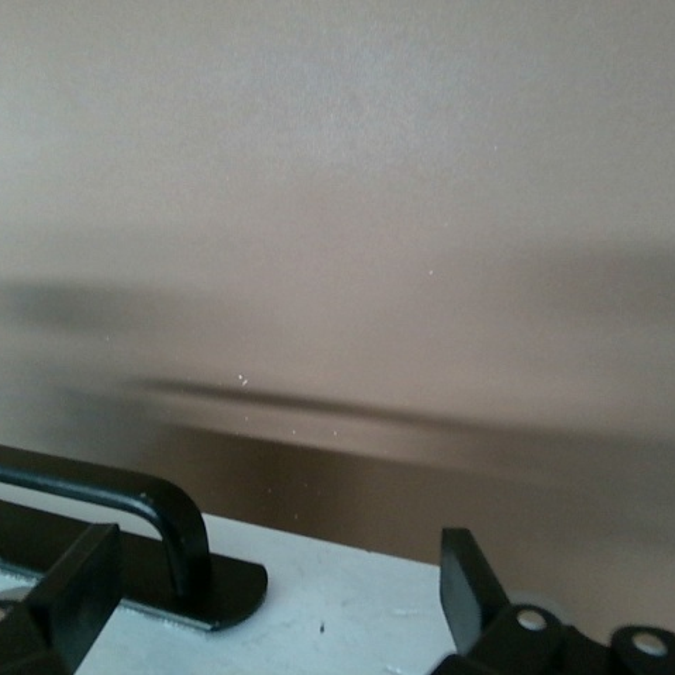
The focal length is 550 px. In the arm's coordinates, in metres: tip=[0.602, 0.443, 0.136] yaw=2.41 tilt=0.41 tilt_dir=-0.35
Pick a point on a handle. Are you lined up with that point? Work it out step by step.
Handle: pixel (37, 479)
Going straight down, the gripper lands at: (396, 388)
Error right in the picture ≈ -0.100 m
Error up in the picture ≈ 0.001 m
Picture right, in the arm's axes = (cos(yaw), sin(yaw)) = (cos(2.41), sin(2.41)) = (-0.744, 0.668)
Picture up, in the arm's axes = (-sin(yaw), cos(yaw)) = (-0.668, -0.744)
Move = error right × picture right + error up × picture up = -0.100 × (-0.744, 0.668) + 0.001 × (-0.668, -0.744) = (0.074, -0.068) m
Target = tip + move = (0.602, 0.443) + (0.074, -0.068) = (0.676, 0.375) m
Length of the move = √(0.074² + (-0.068)²) = 0.100 m
Lined up (within 0.02 m)? 0.100 ≥ 0.02, so no
